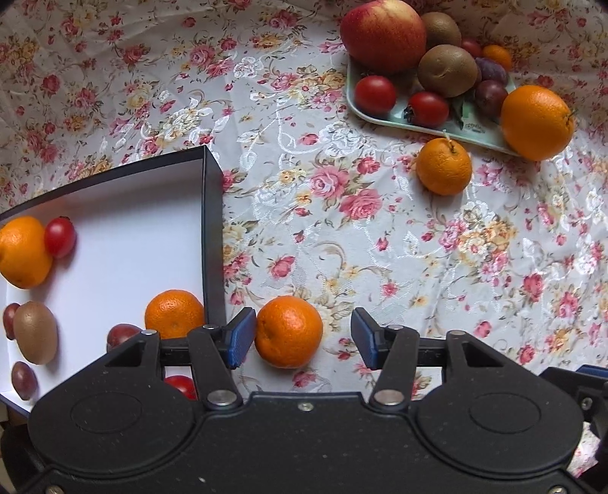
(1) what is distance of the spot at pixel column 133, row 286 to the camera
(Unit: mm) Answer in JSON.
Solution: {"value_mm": 189}
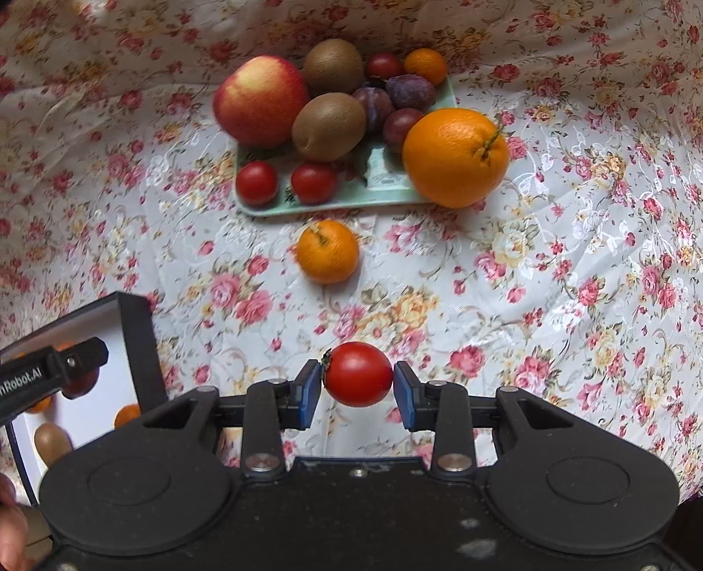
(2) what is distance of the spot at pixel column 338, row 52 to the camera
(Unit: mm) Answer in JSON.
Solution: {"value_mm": 203}
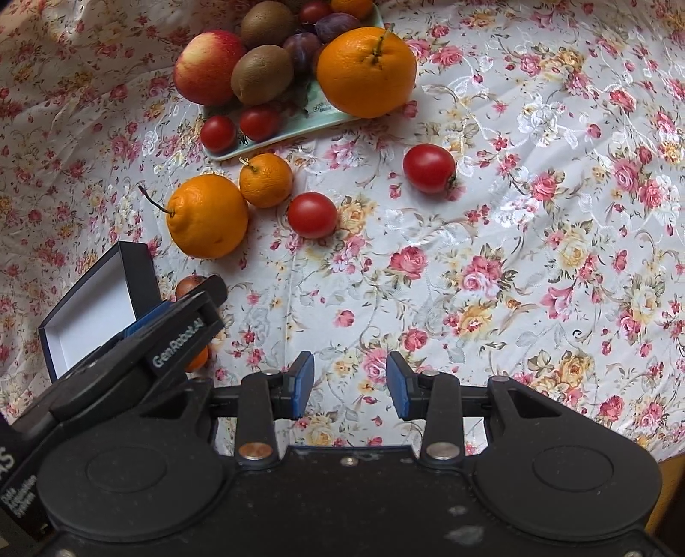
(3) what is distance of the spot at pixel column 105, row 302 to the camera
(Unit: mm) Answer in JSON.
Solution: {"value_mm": 315}
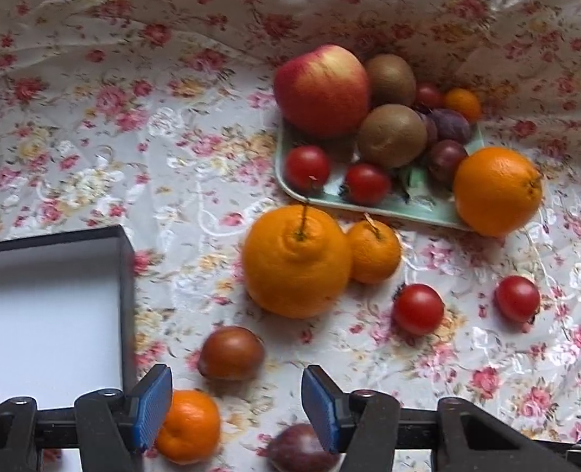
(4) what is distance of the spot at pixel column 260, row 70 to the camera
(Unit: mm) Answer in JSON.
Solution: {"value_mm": 356}
